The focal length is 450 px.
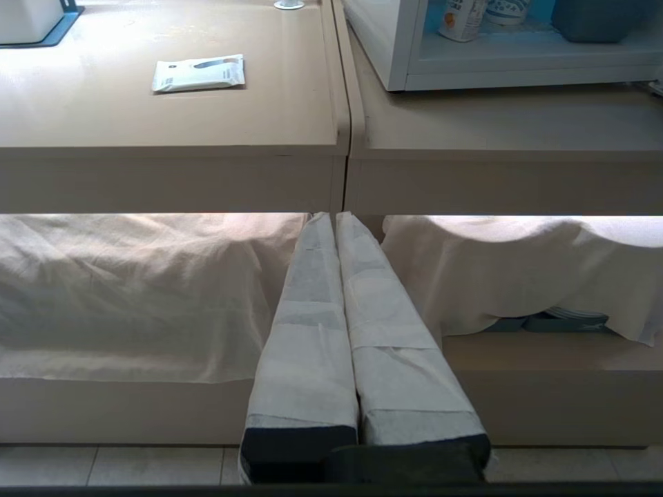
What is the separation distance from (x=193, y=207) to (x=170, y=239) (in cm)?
28.6

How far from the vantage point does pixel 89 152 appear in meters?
0.481

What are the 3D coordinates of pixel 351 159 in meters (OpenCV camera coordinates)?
(0.020, -0.100, 0.512)

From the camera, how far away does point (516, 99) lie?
0.589 meters

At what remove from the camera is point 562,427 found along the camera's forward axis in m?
1.084

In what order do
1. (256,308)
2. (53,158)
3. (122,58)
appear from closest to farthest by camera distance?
(53,158), (122,58), (256,308)

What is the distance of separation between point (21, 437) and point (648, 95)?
140.5 cm

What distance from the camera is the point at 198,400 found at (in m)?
0.910

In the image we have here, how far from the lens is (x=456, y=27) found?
0.567 metres

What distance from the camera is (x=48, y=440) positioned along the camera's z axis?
1.041 meters

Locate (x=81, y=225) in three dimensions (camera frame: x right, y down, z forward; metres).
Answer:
(-0.475, -0.044, 0.810)

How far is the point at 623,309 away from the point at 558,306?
104mm

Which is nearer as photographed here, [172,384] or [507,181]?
[507,181]

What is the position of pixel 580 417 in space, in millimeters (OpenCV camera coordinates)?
(555, 382, 1049)

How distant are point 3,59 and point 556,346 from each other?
42.98 inches

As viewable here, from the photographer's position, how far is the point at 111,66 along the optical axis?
625 mm

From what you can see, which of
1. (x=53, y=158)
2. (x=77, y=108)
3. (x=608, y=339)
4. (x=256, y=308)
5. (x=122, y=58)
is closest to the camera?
(x=53, y=158)

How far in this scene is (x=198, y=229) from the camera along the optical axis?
31.67 inches

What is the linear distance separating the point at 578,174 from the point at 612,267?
0.353 meters

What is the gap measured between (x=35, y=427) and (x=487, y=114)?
1142 millimetres

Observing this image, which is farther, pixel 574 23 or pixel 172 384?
pixel 172 384

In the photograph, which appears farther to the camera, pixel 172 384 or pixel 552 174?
pixel 172 384

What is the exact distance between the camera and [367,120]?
543 mm
